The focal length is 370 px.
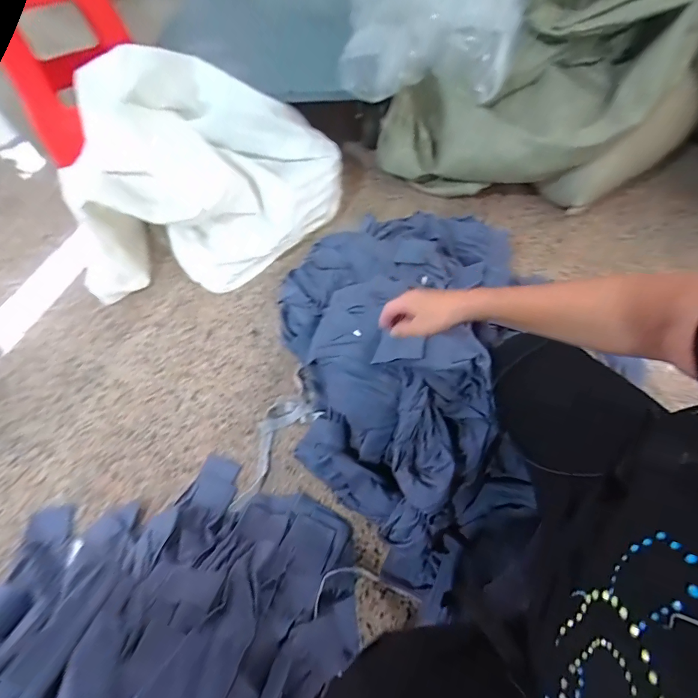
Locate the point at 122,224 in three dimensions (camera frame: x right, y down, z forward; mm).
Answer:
(-532, -292, 871)

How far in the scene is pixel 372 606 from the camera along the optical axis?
2.075ft

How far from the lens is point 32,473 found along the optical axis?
0.746m

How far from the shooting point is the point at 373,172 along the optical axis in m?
1.215

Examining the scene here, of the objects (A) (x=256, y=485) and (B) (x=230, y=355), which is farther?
(B) (x=230, y=355)

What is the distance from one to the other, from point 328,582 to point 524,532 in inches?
13.89

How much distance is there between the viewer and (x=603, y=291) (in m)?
0.351

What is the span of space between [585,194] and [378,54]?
27.03 inches

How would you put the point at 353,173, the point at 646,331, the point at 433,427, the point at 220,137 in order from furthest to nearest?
the point at 353,173, the point at 220,137, the point at 433,427, the point at 646,331

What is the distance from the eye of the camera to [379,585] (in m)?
0.647

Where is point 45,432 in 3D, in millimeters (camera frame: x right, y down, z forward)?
(-644, 178, 787)

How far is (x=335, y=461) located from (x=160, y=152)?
2.875 feet

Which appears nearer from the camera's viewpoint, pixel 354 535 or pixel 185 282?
pixel 354 535

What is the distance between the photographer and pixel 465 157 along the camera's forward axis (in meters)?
1.003

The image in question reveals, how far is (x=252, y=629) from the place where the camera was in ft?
1.603

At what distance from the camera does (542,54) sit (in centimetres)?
89.7

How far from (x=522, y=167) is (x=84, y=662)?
122.0 cm

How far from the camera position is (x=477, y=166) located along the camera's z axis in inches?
39.58

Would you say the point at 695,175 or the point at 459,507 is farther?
the point at 695,175

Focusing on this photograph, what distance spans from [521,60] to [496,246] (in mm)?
465

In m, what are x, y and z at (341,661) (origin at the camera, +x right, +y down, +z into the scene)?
(-0.012, 0.490, 0.580)

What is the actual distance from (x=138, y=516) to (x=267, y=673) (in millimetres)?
380

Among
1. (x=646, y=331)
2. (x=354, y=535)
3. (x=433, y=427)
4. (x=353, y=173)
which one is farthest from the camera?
(x=353, y=173)
